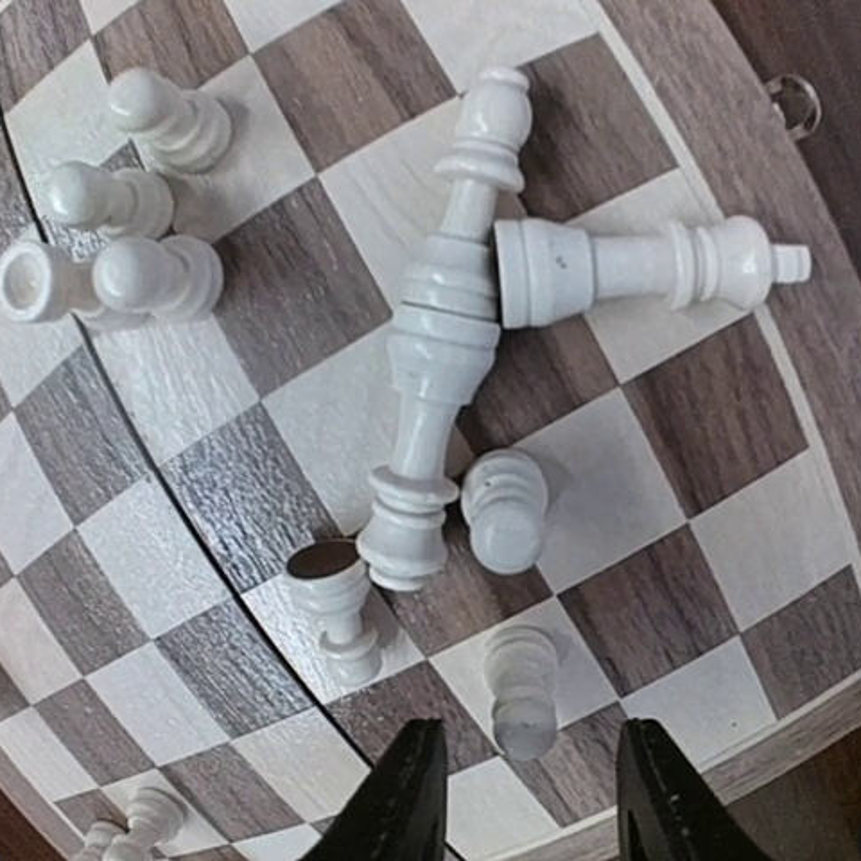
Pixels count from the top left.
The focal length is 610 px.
1. Align with the small pawn located at x=183, y=130: left or right? Reply in plain English.
The answer is left.
2. In the wrist-mounted camera's picture, how far above or below the tool's aim does the small pawn located at x=183, y=130 appear? No need to be exact. Reply in plain English.
Should be 99 mm up.
3. How far off is the small pawn located at x=183, y=130 from whoever took this picture? No need to be exact. Reply in plain English.
The small pawn located at x=183, y=130 sits about 84 mm away.
